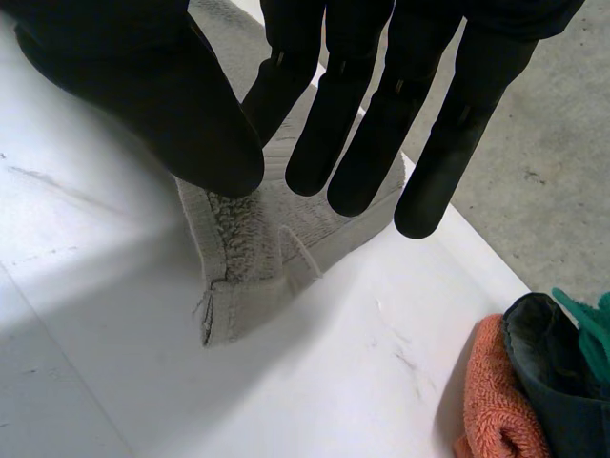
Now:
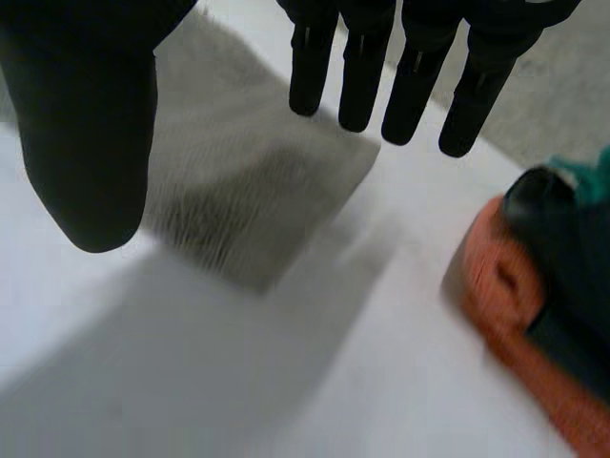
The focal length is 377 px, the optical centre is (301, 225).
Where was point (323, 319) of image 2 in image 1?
out of view
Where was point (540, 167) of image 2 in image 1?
[543, 296]
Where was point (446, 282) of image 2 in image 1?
[439, 416]
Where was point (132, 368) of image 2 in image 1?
out of view
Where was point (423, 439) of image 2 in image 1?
out of view
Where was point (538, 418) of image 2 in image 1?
out of view
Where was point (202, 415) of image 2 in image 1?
out of view
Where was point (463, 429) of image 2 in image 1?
out of view
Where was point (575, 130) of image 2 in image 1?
[568, 245]
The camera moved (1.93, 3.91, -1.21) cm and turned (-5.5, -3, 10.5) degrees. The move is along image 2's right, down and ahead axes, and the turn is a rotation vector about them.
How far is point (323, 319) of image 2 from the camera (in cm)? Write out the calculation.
In image 1: out of view, so can't triangulate
Estimated depth ≈ 17.4 cm
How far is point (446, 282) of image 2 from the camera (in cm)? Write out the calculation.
In image 1: (439, 416)
Lens distortion: small
Corrected for the turn = (439, 416) rotated by (5.5, 3, -10.5) degrees = (485, 347)
Parallax in y = 347 - 282 = 65 px
Pixels from centre = 347 - 225 = 122 px
Depth = (focal length × move down - pixels from centre × move ahead) / parallax = (377 × 3.91 - 122 × (-1.21)) / 65 = (1474.07 - (-147.62)) / 65 = 1621.69 / 65 = 24.9 cm
